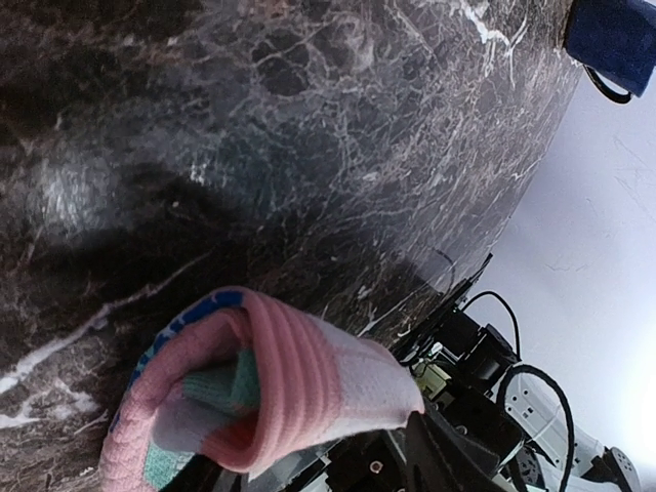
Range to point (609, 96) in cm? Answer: 25
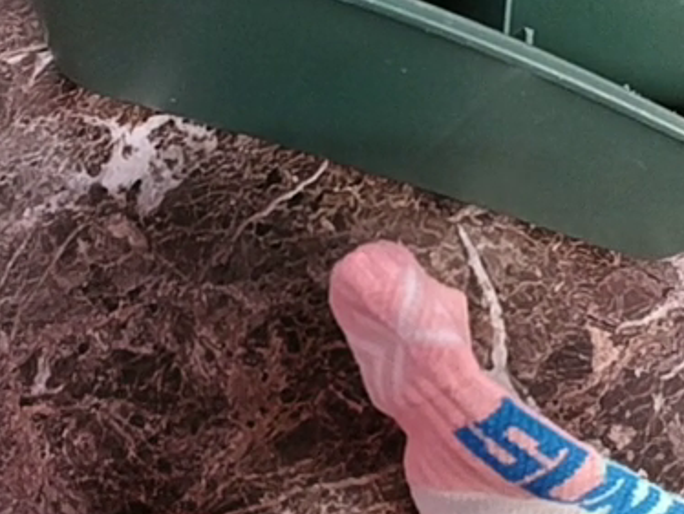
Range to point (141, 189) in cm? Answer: 16
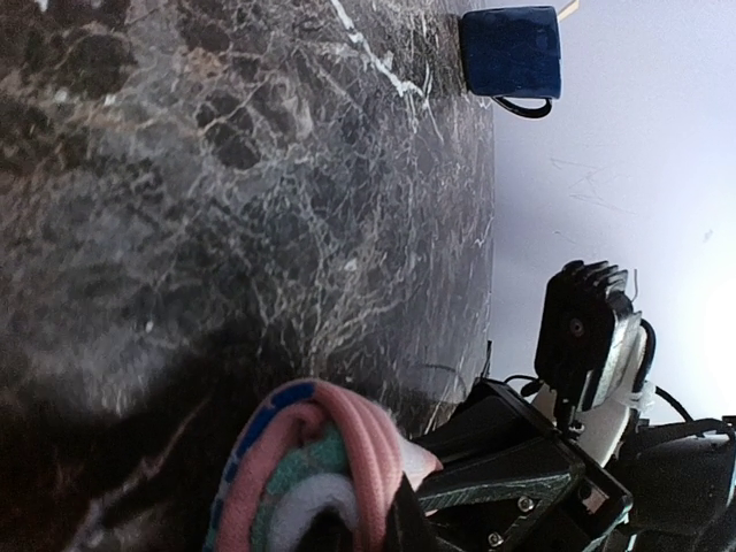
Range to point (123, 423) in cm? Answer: 6
